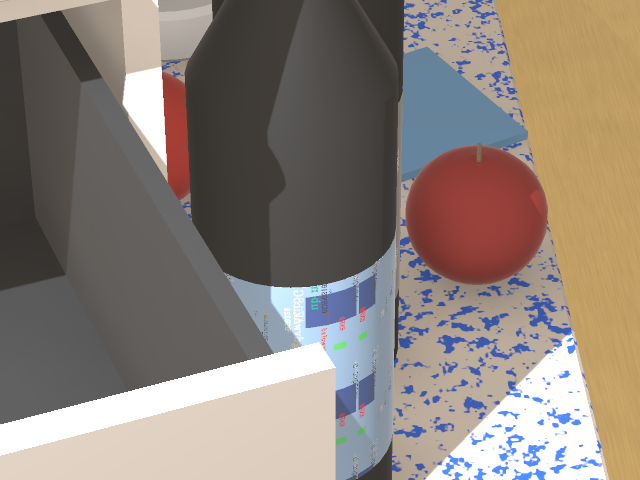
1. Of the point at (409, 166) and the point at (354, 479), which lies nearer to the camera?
The point at (354, 479)
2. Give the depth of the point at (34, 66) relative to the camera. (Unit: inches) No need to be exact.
35 inches
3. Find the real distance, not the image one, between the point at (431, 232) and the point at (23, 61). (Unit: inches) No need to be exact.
13 inches
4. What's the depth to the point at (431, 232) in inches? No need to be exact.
47 inches
